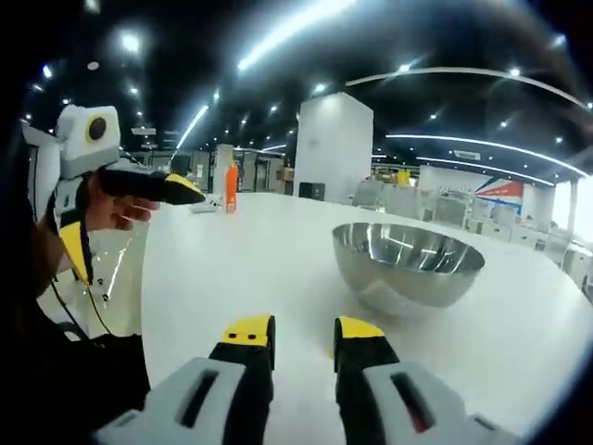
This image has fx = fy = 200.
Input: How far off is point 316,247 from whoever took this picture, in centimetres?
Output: Roughly 47 centimetres.
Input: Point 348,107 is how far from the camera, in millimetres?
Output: Roughly 3004 millimetres.
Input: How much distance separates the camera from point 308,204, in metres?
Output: Roughly 1.28 metres.
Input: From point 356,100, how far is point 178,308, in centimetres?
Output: Roughly 399 centimetres.
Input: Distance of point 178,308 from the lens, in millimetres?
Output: Roughly 186 millimetres.
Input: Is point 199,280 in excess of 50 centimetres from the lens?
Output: No.
